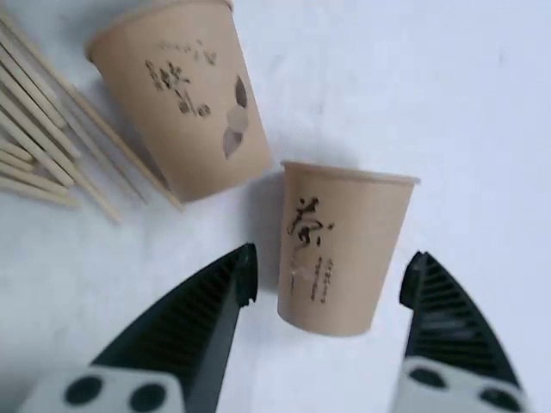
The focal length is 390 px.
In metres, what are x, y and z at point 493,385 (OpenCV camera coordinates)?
(0.042, 0.035, 0.074)

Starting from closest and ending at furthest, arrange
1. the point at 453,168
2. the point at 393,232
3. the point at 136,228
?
1. the point at 393,232
2. the point at 136,228
3. the point at 453,168

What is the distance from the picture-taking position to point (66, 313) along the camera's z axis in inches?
8.55

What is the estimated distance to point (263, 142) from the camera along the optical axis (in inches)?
7.39

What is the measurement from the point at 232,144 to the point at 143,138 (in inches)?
1.73

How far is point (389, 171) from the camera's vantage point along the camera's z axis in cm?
25.9

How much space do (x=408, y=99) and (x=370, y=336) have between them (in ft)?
0.52

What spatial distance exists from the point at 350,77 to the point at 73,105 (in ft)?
0.55

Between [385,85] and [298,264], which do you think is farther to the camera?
[385,85]

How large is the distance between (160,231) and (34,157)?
0.08 meters

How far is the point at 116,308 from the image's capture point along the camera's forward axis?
0.22 metres

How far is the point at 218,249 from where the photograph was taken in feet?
0.77

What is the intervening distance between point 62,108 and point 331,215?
0.16m

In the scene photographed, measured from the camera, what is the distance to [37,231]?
0.701 ft

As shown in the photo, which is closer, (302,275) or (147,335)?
(147,335)

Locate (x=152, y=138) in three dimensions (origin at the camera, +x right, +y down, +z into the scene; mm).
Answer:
(-52, -28, 174)

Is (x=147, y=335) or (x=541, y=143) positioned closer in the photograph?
(x=147, y=335)

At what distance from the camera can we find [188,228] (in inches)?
9.10

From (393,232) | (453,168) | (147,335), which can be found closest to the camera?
(147,335)

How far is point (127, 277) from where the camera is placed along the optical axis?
0.22 metres

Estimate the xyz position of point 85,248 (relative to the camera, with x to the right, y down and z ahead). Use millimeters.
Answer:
(-103, 26, 219)

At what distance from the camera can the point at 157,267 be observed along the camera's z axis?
0.23 meters

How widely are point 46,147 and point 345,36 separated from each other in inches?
7.49
